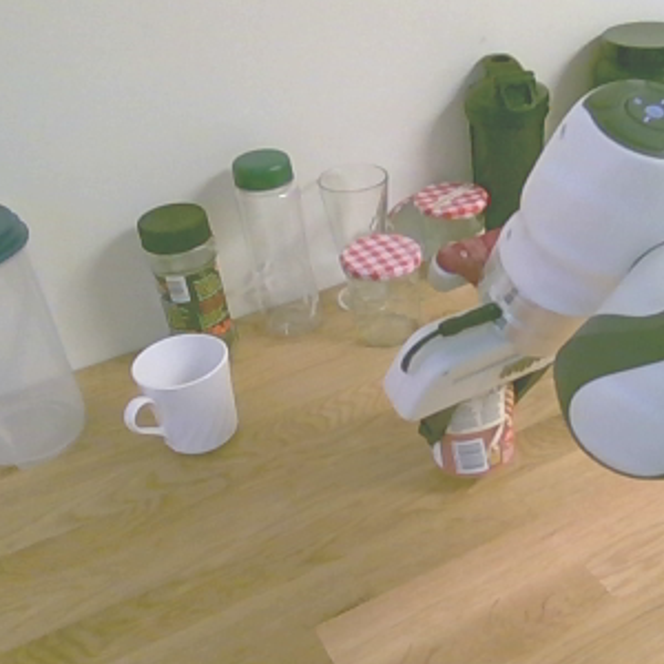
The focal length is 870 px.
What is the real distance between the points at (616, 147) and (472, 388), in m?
0.227
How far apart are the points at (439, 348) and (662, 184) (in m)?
0.180
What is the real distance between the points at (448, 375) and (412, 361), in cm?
2.6
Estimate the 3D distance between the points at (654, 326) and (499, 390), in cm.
34.5
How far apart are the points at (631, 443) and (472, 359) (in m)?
0.163
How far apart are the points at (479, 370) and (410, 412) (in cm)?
5.6
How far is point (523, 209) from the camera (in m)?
0.511
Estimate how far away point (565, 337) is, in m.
0.560
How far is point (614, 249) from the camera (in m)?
0.486
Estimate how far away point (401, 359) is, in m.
0.580
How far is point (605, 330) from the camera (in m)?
0.431
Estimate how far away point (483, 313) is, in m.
0.561
